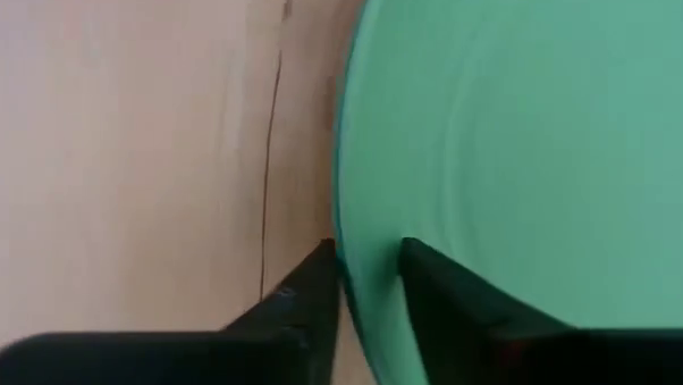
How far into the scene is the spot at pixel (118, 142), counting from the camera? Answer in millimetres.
approximately 113 mm
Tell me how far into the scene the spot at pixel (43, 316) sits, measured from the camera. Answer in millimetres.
approximately 110 mm
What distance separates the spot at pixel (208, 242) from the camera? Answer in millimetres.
approximately 119 mm
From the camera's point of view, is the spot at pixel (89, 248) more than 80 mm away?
yep
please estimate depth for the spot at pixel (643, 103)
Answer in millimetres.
approximately 118 mm
